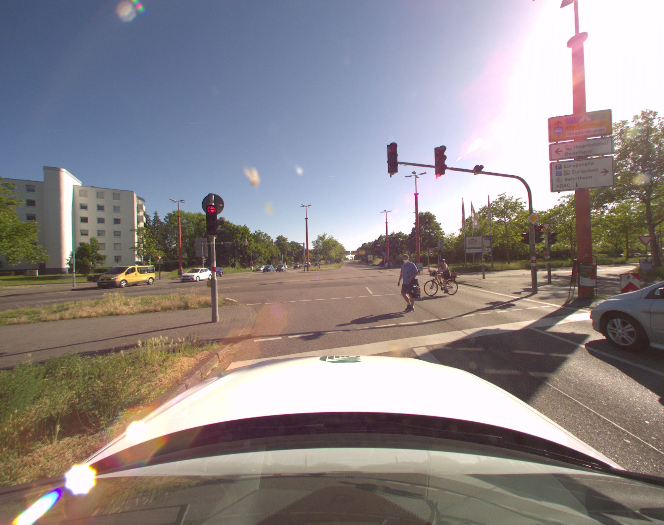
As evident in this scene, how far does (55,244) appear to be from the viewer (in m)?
47.6

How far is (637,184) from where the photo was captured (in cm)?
2440

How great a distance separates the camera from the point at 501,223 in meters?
37.4

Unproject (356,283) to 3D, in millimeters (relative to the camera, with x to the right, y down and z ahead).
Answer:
(1460, 1617, 17975)

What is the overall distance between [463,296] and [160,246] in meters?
92.1

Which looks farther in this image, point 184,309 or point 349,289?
point 349,289

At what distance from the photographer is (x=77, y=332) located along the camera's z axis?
6.22 m

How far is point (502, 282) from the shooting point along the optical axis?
16.2m

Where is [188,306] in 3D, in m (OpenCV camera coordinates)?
(-5.65, 1.70, 9.48)

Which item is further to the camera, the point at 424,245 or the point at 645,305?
the point at 424,245

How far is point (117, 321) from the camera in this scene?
289 inches

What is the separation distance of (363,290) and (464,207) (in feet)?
91.9

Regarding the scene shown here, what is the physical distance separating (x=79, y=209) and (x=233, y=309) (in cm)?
6808

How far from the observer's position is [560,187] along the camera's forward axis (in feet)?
31.6

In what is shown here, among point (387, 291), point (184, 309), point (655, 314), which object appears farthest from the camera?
point (387, 291)

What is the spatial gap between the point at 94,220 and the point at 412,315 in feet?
237

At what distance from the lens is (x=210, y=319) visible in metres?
7.09

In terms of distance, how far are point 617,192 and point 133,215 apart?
80.2 metres

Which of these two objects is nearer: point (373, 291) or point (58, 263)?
point (373, 291)

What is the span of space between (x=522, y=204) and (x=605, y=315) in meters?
36.8

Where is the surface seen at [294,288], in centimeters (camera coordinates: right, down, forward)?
(-263, 168, 1542)

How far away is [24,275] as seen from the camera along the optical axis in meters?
42.2

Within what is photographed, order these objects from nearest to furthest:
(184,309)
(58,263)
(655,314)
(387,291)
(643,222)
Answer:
1. (655,314)
2. (184,309)
3. (387,291)
4. (643,222)
5. (58,263)
